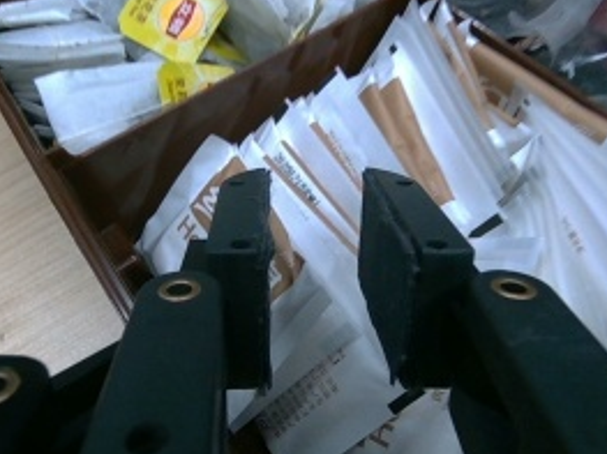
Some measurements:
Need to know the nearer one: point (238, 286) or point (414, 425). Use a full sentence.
Between point (238, 286) and point (414, 425), the one that comes first in depth is point (238, 286).

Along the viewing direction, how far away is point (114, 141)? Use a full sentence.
Looking through the camera, point (114, 141) is about 12.8 cm away.

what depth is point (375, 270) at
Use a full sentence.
Point (375, 270) appears at a camera distance of 9.6 cm.

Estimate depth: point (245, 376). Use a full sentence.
Measured from the camera, point (245, 376) is 8.5 cm away.

